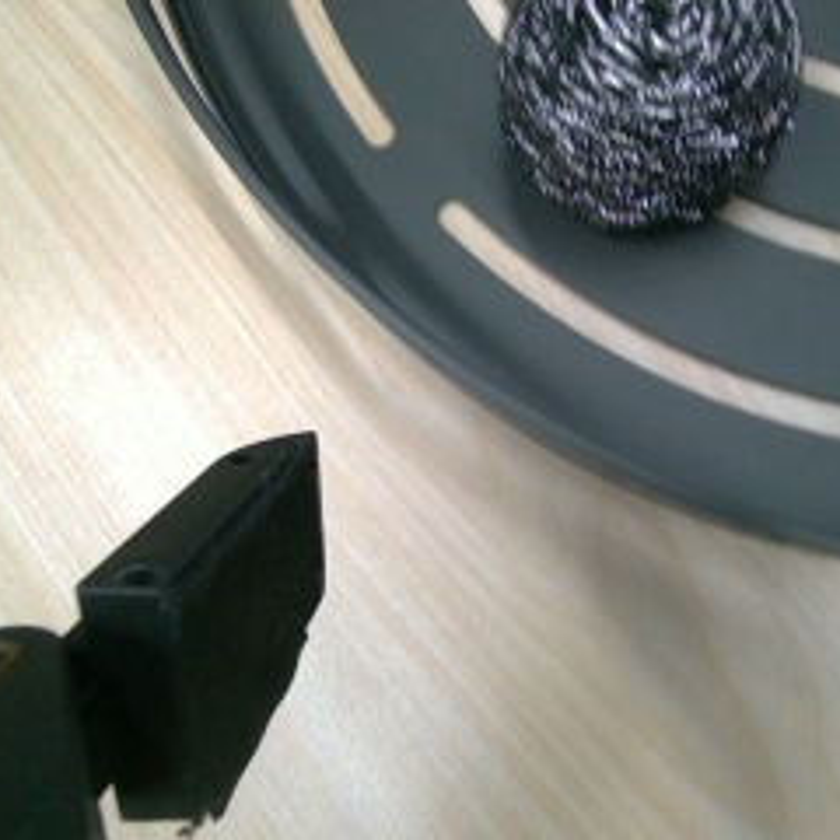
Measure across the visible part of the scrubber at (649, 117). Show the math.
True span ≈ 6.0 cm
Opposite edges: (502, 117), (792, 117)
Span in pixels = 792 − 502 = 290 px
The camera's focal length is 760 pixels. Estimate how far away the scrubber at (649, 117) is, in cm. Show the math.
Distance from the camera = focal length × true span / span in pixels = 760 × 6.0 / 290 = 15.7 cm
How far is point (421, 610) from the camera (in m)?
0.17
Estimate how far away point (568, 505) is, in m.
0.17
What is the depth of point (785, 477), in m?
0.17
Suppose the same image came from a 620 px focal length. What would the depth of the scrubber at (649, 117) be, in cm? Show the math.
Distance from the camera = focal length × true span / span in pixels = 620 × 6.0 / 290 = 12.8 cm
